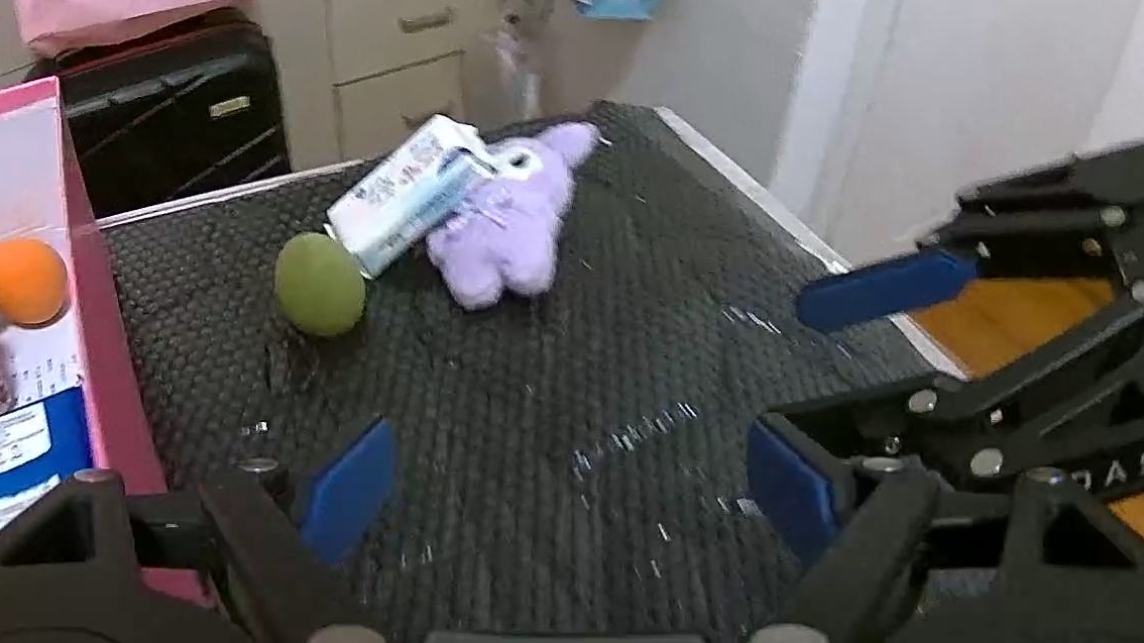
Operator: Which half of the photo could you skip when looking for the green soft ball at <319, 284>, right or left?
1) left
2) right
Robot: 2)
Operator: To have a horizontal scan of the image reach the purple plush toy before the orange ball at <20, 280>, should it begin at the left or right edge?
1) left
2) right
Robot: 2)
